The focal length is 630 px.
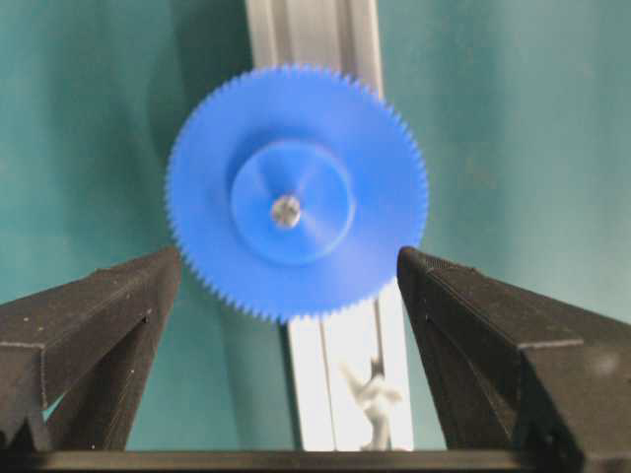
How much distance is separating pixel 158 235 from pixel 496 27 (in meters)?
0.175

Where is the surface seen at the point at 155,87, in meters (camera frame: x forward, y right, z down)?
(0.275, -0.065, -0.064)

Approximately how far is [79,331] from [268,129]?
121 mm

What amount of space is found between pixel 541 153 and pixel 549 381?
207mm

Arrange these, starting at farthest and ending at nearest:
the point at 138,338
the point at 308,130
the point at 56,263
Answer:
the point at 56,263 > the point at 308,130 > the point at 138,338

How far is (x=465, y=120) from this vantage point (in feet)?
0.896

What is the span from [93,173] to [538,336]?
0.238 metres

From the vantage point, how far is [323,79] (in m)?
0.207

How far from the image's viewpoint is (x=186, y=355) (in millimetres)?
303

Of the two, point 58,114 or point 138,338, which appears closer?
point 138,338

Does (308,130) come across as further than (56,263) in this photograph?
No

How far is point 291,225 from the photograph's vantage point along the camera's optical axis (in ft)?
0.685

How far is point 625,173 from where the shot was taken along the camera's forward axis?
0.277 m

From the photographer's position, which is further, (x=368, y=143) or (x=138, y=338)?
(x=368, y=143)

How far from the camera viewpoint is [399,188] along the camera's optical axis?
21.8cm

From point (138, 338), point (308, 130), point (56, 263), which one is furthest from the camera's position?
point (56, 263)

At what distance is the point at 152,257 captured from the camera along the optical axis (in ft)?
0.484

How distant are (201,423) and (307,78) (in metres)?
0.187

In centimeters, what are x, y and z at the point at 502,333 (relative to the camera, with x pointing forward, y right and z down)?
(10.1, 3.2, 1.6)

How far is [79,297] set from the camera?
11.8cm

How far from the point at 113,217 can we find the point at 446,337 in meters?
0.201

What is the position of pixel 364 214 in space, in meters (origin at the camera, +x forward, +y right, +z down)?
(0.218, 0.021, -0.006)

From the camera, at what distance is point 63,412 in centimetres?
12.6
